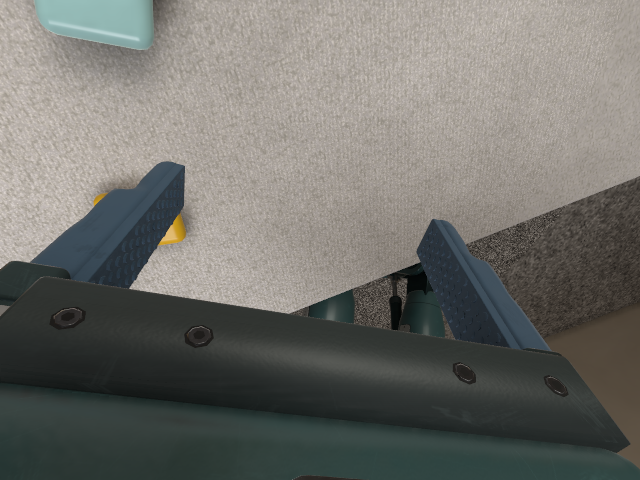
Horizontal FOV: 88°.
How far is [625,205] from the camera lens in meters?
1.531

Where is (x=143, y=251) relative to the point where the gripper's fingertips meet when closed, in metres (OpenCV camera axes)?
(-0.053, 0.017, -0.043)

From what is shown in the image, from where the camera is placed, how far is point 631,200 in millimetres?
1523

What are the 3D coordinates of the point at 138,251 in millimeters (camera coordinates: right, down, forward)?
(-57, 4, 104)

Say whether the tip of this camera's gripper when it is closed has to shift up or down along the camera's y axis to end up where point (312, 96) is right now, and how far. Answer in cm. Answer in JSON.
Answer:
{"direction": "up", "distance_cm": 15.2}

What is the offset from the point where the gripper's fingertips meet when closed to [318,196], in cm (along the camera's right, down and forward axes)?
(0.2, -4.5, 29.3)

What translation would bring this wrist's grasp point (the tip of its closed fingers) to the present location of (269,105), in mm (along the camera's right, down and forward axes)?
(-53, -141, 229)

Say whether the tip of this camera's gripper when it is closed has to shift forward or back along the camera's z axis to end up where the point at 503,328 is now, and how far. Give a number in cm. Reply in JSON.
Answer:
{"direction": "back", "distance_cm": 5.1}

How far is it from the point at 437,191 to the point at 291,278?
0.246 metres

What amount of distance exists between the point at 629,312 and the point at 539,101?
83.29 inches

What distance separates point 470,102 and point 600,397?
6.147 feet

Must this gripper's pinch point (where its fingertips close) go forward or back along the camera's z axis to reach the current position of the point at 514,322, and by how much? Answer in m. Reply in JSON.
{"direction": "back", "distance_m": 0.049}

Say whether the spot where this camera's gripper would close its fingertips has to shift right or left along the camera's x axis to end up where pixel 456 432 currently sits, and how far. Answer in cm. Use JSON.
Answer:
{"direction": "right", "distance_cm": 2.7}

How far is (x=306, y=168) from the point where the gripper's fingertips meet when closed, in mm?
283

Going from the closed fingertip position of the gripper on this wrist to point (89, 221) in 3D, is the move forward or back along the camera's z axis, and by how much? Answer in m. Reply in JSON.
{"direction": "back", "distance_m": 0.058}

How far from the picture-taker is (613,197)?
1.496 m

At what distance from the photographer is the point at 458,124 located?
0.431m

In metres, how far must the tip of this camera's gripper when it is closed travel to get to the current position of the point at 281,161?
0.279

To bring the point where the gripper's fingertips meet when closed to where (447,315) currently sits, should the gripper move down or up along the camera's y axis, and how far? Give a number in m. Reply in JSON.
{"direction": "down", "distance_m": 0.042}

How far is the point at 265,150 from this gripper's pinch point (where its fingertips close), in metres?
0.277
